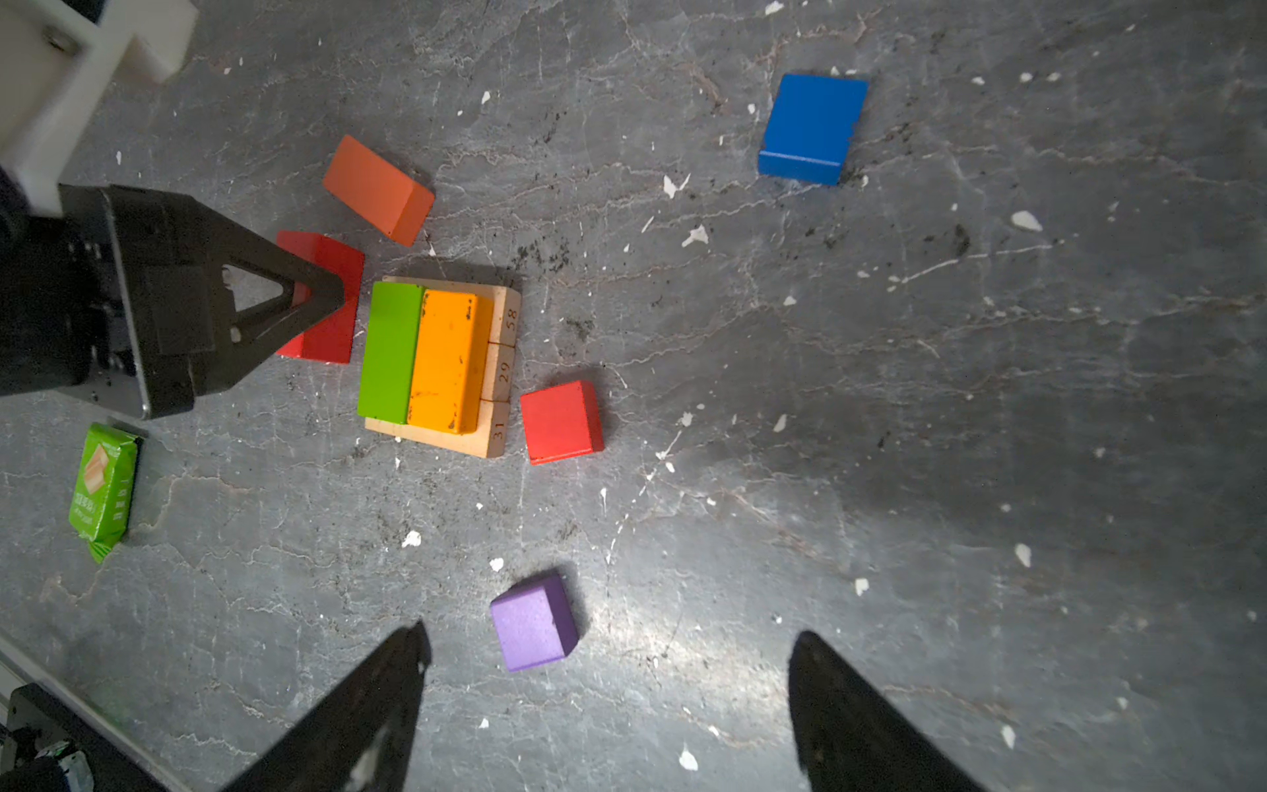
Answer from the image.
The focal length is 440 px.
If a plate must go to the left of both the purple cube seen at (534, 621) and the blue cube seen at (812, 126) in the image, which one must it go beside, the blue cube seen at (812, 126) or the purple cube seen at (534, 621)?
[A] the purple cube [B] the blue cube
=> [A]
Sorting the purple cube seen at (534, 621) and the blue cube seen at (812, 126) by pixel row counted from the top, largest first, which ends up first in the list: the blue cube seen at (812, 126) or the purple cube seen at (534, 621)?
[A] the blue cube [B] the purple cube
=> [B]
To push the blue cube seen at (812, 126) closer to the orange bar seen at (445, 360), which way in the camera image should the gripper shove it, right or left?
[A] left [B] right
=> [A]
